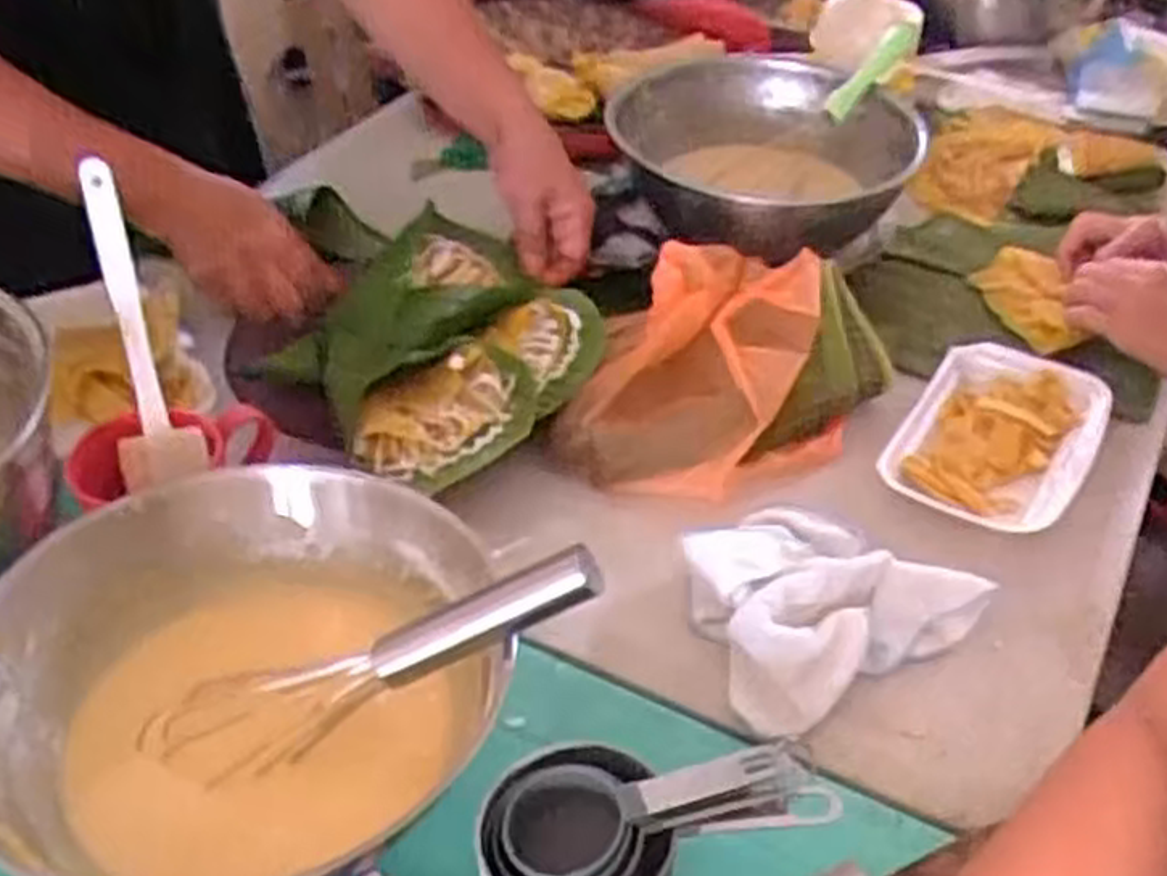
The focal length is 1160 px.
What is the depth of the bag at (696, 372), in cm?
76.7
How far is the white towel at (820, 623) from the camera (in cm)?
64.5
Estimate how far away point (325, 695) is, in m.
0.523
